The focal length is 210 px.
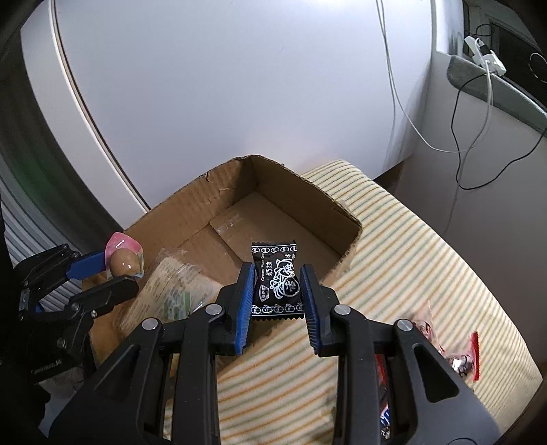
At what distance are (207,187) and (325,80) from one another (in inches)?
8.04

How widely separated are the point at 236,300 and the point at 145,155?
17.8 centimetres

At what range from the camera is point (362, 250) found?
208 mm

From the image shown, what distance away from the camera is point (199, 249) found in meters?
0.234

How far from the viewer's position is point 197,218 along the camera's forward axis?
0.242 meters

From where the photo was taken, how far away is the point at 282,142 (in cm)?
26.4

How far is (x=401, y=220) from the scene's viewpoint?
0.220 metres

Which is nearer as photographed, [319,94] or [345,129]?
[319,94]

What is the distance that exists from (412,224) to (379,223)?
4.4 centimetres

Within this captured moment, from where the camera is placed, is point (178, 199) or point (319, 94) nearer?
point (178, 199)

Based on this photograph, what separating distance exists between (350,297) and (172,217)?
0.679 feet

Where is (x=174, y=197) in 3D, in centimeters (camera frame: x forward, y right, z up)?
(21.4, -11.1, 2.1)

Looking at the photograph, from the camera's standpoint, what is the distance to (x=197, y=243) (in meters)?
0.240

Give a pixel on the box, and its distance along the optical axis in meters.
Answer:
(191,208), 0.233 meters

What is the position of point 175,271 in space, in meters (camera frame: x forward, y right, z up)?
(0.165, -0.086, -0.047)

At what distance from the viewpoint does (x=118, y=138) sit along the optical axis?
0.150 meters

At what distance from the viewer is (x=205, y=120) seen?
193 millimetres

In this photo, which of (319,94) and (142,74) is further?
(319,94)
